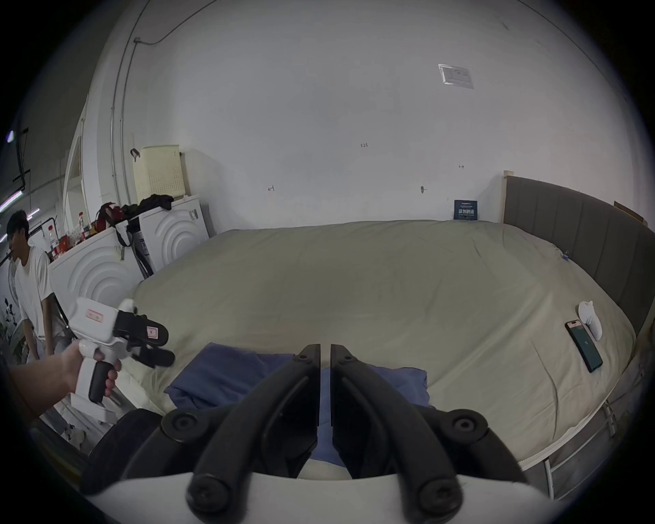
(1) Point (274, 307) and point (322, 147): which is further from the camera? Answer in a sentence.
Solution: Point (322, 147), it's more distant.
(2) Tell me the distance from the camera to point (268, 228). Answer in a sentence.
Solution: That's 1251 mm.
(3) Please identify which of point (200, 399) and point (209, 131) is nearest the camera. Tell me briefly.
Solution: Point (200, 399), it seems.
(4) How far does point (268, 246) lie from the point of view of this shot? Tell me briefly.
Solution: About 900 mm.
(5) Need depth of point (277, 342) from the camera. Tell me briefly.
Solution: Roughly 358 mm.
